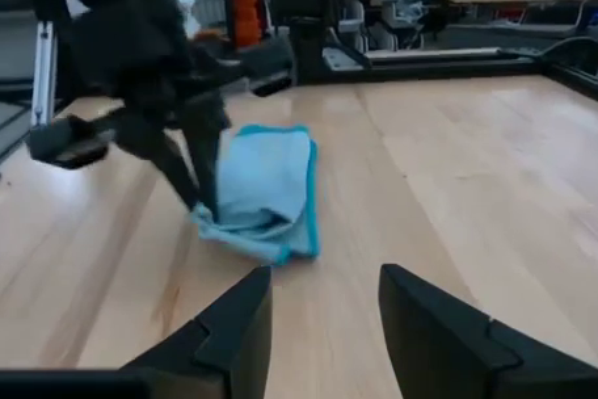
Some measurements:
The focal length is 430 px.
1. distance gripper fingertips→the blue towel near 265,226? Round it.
About 20 cm straight-line.
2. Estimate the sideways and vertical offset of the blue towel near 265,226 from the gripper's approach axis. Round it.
It's 2 cm to the left and 6 cm down in the gripper's frame.
